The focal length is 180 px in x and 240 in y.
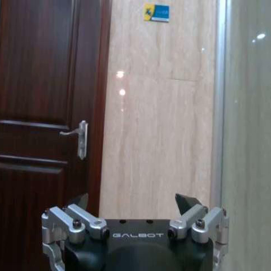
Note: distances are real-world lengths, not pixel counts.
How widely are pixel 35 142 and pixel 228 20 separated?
107.2cm

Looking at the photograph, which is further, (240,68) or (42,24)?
(42,24)

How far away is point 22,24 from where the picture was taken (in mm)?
978

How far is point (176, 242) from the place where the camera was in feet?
0.418

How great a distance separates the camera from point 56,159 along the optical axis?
935mm

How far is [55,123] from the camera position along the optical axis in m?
0.948

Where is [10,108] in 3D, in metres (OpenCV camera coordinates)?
(-0.673, -0.111, 0.943)

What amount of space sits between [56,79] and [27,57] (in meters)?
0.189

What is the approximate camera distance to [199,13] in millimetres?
933

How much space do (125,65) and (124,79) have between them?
53mm

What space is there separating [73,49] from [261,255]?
1.041 meters

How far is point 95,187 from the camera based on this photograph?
0.819m

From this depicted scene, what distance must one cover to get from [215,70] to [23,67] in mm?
999

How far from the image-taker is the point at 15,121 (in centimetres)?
93.7

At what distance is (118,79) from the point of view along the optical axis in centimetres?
88.6

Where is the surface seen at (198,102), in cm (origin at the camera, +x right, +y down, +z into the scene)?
(30.2, -11.8, 90.1)

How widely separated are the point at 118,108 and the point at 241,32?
0.611 m

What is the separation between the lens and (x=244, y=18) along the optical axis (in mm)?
851

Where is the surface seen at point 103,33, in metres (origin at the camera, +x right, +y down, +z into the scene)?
(-0.153, -0.366, 0.872)
